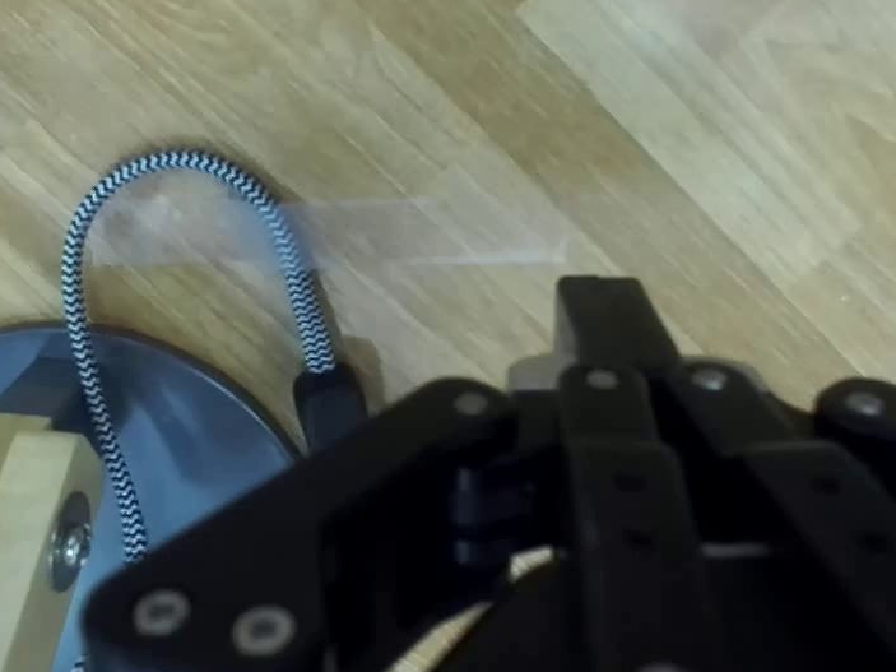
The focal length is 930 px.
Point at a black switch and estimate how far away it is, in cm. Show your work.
Pixel: (329, 402)
Endpoints: (296, 414), (366, 395)
Apparent size = sqrt((366 - 296)^2 + (414 - 395)^2) = 73 px
True size: about 2.0 cm
Depth = focal length * true size / apparent size = 930 * 2.0 / 73 = 25.5 cm
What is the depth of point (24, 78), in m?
0.242
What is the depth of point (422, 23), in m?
0.233
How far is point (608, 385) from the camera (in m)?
0.126
